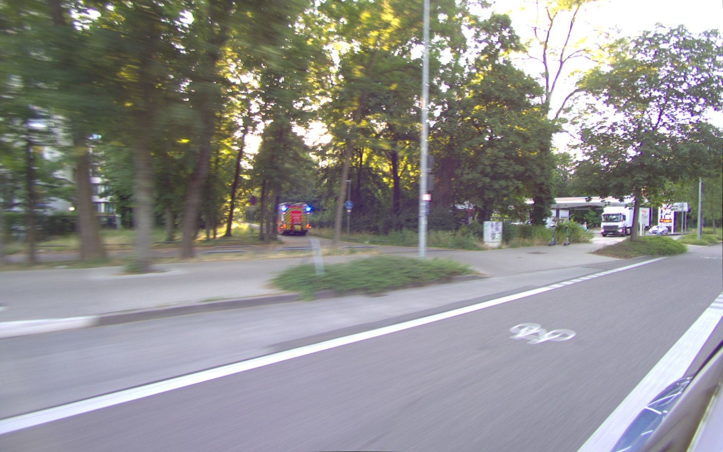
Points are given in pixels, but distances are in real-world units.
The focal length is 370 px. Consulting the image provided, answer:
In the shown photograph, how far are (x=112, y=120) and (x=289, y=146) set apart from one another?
17.6m

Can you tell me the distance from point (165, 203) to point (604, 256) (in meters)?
23.1

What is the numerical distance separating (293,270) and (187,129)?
165 inches

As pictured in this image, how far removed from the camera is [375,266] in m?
9.33

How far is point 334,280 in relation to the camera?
8.30 metres

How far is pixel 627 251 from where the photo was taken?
17.6 metres

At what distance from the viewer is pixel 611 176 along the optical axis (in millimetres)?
20067

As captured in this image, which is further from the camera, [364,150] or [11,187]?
[364,150]

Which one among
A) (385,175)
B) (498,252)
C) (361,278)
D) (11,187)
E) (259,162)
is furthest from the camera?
(385,175)

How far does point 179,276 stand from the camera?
8.70m

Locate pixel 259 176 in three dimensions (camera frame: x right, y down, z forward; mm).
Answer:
(-5602, -2501, 21517)

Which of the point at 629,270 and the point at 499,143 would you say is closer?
the point at 629,270

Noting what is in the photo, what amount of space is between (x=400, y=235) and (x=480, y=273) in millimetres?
12341

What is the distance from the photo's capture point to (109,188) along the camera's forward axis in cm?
3709

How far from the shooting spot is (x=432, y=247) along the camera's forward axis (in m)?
19.6

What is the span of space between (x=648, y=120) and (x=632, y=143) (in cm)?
161

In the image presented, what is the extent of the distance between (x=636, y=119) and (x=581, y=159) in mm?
2975

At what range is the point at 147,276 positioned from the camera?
857cm

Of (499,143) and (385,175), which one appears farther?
(385,175)

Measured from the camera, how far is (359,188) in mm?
37806

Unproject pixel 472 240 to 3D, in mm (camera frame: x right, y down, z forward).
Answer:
(6066, 946, 19638)

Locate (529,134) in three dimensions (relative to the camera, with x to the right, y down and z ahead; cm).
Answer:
(951, -461, 2056)

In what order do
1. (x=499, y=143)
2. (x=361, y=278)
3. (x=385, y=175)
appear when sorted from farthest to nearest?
(x=385, y=175)
(x=499, y=143)
(x=361, y=278)
